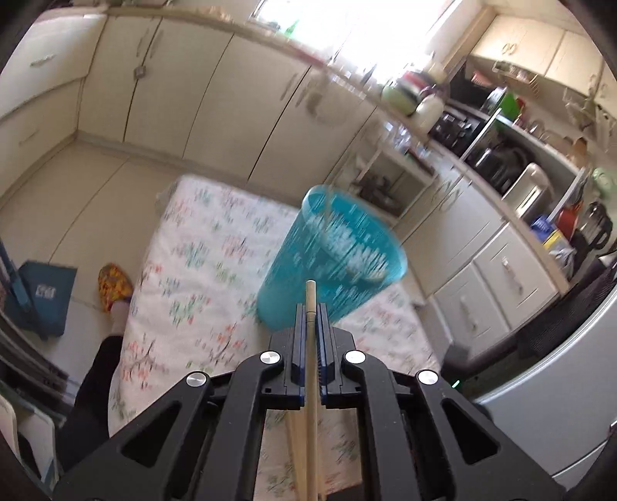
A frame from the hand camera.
Of the two, the chopstick at <311, 305> and the basket at <336, 266>, which is closest to the camera?

The chopstick sits closer.

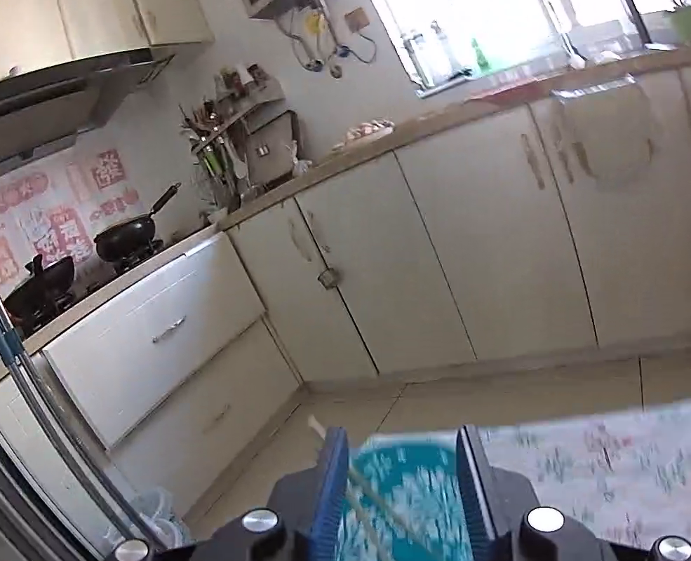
Of the two, the point at <163, 263> and the point at <170, 35>, which is closest to the camera?

The point at <163, 263> sits closer.

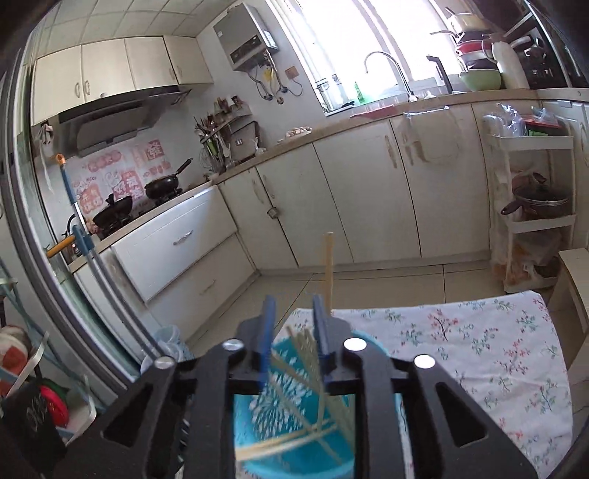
Of the two, the point at <312, 178> and the point at <267, 340>, which is closest to the camera?

The point at <267, 340> sits closer.

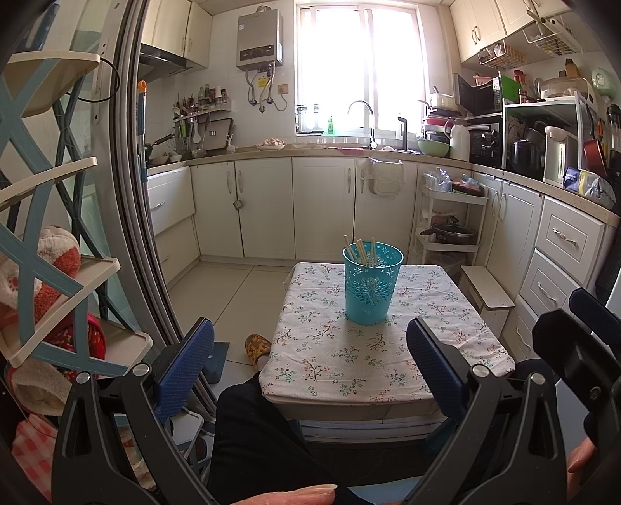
Of the two, the point at <176, 117> and the point at <241, 168>, which is closest to the camera?

The point at <241, 168> sits closer.

